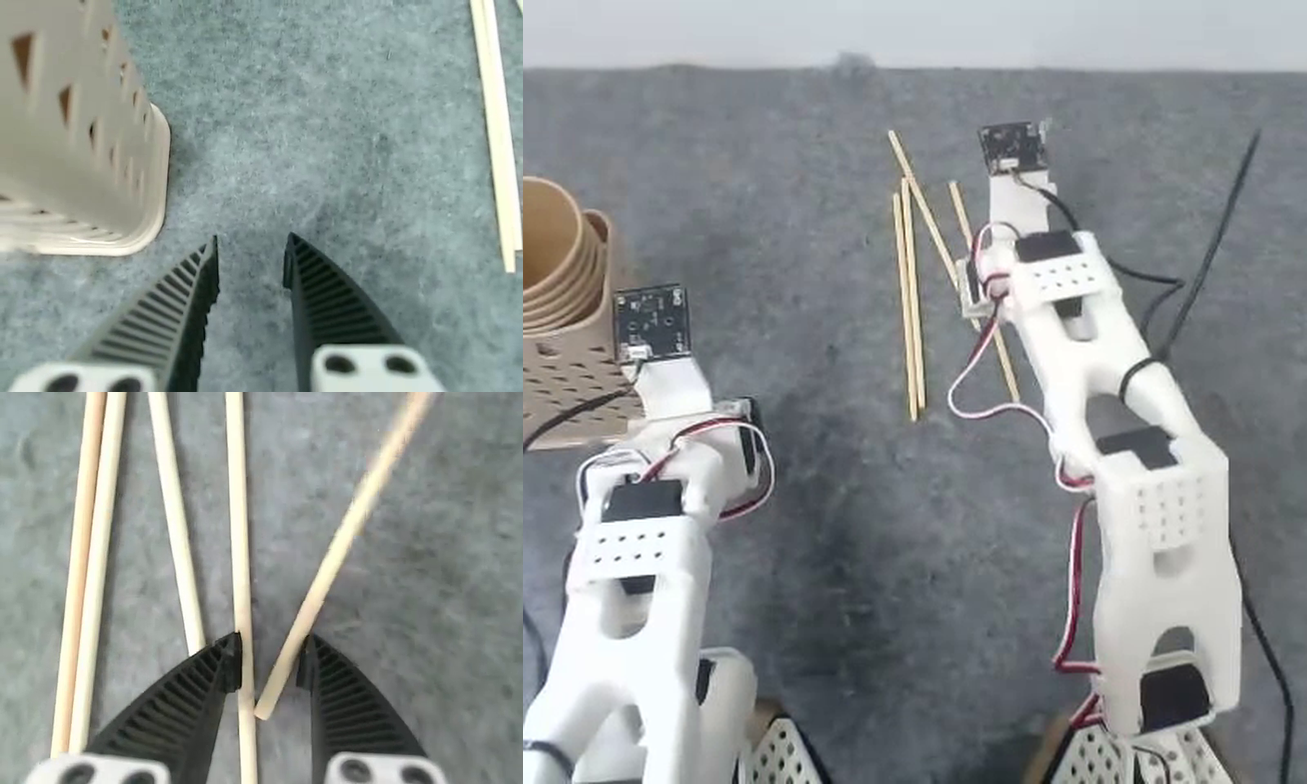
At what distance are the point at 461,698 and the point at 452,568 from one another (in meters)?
0.042

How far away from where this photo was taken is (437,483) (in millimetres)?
119

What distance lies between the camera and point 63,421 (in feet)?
0.420

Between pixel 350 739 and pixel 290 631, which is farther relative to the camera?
pixel 290 631

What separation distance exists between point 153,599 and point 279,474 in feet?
0.195

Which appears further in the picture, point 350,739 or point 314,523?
point 314,523

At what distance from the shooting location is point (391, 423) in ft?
0.391

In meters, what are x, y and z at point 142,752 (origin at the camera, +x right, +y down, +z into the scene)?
(-0.028, 0.036, 0.082)

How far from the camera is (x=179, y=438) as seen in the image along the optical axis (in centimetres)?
12.4

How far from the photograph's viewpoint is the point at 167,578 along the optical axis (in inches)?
4.92

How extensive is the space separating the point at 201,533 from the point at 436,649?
3.39 inches

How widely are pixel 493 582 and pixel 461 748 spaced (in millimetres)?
55

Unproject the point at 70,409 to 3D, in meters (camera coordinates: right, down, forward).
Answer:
(-0.069, -0.062, 0.128)

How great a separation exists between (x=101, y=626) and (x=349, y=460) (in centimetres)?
10.1

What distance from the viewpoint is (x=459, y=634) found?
0.393ft

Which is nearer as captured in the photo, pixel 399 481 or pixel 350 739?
pixel 350 739

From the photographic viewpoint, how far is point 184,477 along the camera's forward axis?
4.88 inches

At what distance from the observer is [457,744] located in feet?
0.395

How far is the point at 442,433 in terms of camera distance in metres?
0.118

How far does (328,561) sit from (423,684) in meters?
0.050

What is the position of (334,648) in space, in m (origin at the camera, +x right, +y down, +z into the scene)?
(0.022, 0.020, 0.122)
